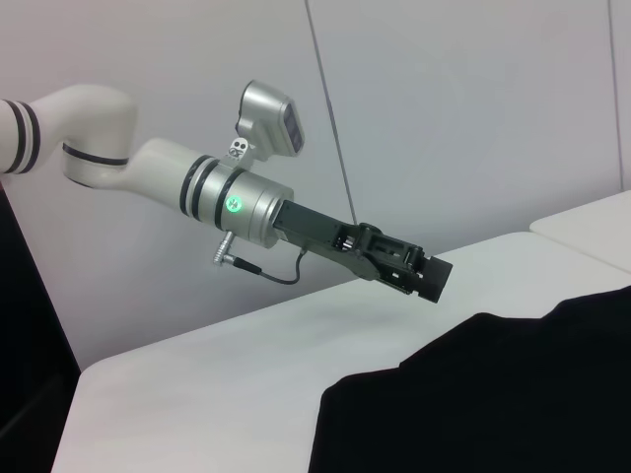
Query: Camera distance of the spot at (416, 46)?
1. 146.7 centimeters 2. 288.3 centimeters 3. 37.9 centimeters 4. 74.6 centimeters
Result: 4. 74.6 centimeters
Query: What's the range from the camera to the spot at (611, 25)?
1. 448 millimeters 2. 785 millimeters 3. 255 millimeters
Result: 2. 785 millimeters
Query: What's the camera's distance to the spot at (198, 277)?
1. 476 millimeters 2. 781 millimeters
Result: 2. 781 millimeters
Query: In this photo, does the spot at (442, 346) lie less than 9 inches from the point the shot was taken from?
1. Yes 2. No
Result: 2. No
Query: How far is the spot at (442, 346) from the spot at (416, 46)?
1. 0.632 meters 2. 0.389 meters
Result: 2. 0.389 meters
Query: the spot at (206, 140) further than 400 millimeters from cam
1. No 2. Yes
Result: 2. Yes
